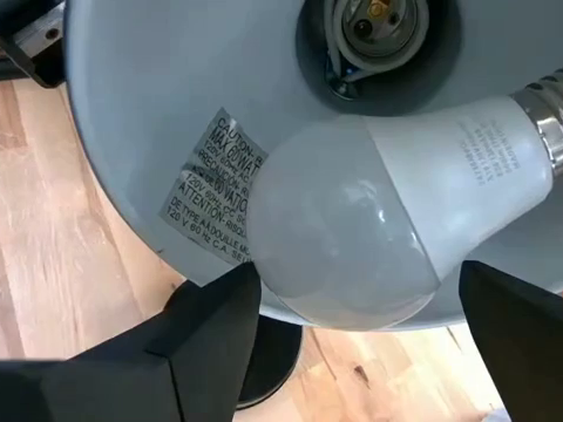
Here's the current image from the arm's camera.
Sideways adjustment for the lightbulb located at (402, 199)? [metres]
Right by 0.007m
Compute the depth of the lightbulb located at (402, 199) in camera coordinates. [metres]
About 0.087m
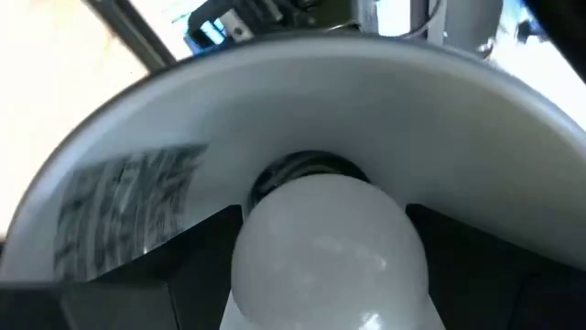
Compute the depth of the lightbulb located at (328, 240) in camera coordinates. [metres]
About 0.076m
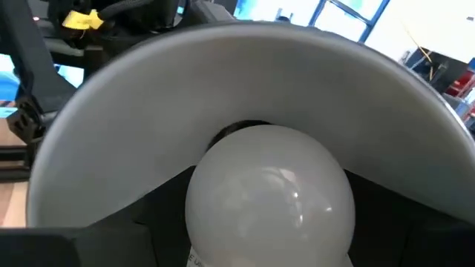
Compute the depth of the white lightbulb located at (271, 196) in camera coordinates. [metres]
About 0.068m
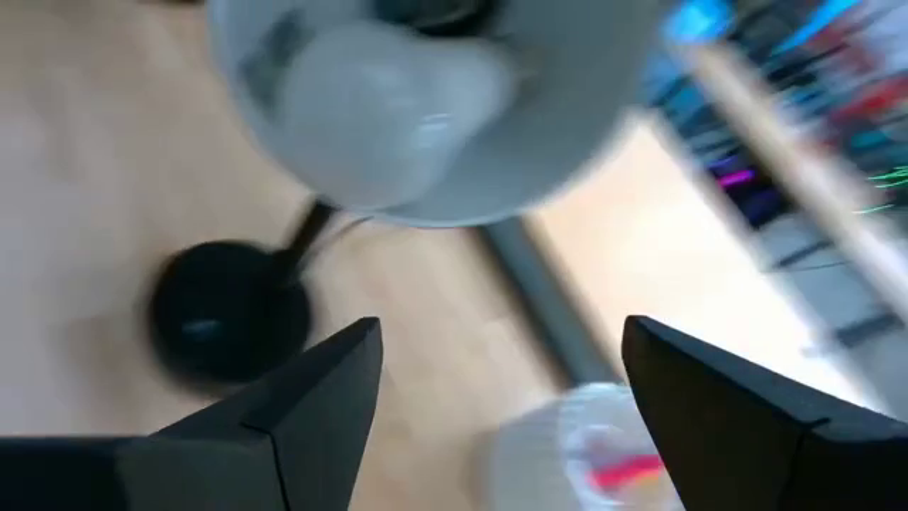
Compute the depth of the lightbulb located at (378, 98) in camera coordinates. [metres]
About 0.140m
